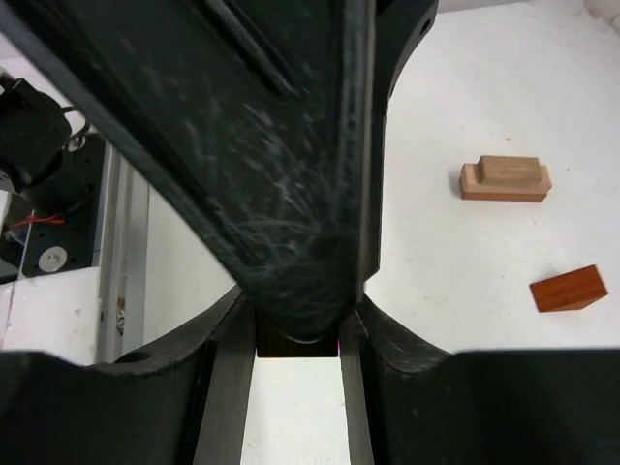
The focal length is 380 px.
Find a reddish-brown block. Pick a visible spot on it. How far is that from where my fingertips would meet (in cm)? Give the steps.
Where the fingertips would meet: at (298, 284), depth ~ 14.9 cm
Reddish-brown block: at (569, 287), depth ~ 35.2 cm
Ahead = object depth - fingertip depth = 35.2 - 14.9 = 20.3 cm
Right of the fingertips ~ 24.5 cm
Down from the fingertips ~ 2.9 cm
Straight-line distance = sqrt(ahead**2 + right**2 + down**2) = sqrt(20.3**2 + 24.5**2 + 2.9**2) = 31.9 cm
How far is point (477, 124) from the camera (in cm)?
48.9
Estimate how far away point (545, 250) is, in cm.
39.7
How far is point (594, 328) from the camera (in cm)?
35.5
